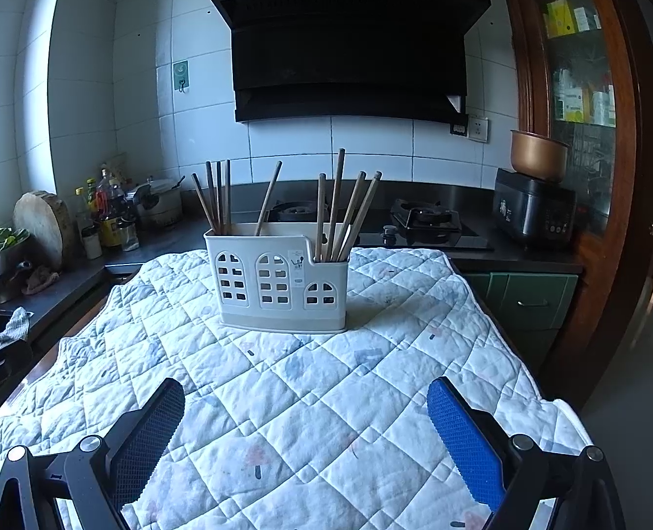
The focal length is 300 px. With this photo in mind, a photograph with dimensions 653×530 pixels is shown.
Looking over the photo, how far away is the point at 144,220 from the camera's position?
3.315 ft

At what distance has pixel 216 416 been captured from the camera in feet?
0.907

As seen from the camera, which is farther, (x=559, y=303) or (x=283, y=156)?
(x=283, y=156)

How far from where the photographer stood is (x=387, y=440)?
0.839 feet

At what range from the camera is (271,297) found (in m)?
0.405

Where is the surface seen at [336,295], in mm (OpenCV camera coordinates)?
(14, 40, 404)

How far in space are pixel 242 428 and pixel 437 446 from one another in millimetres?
199

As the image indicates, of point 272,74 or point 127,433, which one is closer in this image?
point 127,433

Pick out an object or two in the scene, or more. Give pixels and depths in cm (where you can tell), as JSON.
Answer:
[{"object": "stove", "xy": [422, 223], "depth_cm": 95.2}, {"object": "wooden cabinet", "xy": [599, 110]}]

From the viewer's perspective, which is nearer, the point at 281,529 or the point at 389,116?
the point at 281,529

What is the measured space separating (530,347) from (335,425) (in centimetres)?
93.8

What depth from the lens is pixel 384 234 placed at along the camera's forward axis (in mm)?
879

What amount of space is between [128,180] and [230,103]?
56.3 cm

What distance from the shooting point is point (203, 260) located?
2.255 feet

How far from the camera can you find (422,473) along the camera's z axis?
216 mm

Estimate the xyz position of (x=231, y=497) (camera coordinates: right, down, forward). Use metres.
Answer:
(-0.079, 0.197, 0.191)

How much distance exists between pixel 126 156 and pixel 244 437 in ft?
4.569

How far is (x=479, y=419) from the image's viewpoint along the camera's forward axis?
0.075m
